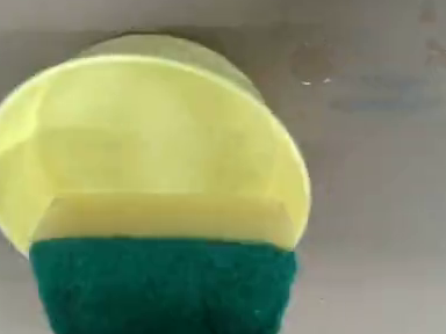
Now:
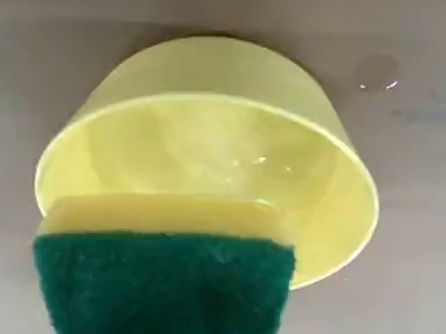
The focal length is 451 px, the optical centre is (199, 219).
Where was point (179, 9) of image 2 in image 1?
[119, 13]
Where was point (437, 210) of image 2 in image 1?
[399, 210]
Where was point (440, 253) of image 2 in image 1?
[415, 261]
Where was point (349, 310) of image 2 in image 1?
out of view
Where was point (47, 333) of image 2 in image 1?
out of view
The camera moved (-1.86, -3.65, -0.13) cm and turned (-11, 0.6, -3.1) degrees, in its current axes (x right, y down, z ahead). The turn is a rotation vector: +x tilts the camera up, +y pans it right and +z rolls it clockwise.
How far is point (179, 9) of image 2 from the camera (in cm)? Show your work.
Match in image 1: (119, 13)
Lens distortion: small
Corrected for the turn = (119, 13) rotated by (11, -0.6, 3.1) degrees = (119, -109)
Disparity in y = -109 - 9 = -118 px
Pixels from centre = -109 - 219 = -328 px
Depth = (focal length * move down - pixels from centre * move ahead) / disparity = (451 * (-3.65) - (-328) * (-0.13)) / (-118) = (-1646.15 - 42.64) / (-118) = -1688.79 / (-118) = 14.3 cm
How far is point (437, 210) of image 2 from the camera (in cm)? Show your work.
Match in image 1: (399, 210)
Lens distortion: small
Corrected for the turn = (399, 210) rotated by (11, -0.6, 3.1) degrees = (400, 133)
Disparity in y = 133 - 210 = -77 px
Pixels from centre = 133 - 219 = -86 px
Depth = (focal length * move down - pixels from centre * move ahead) / disparity = (451 * (-3.65) - (-86) * (-0.13)) / (-77) = (-1646.15 - 11.18) / (-77) = -1657.33 / (-77) = 21.5 cm
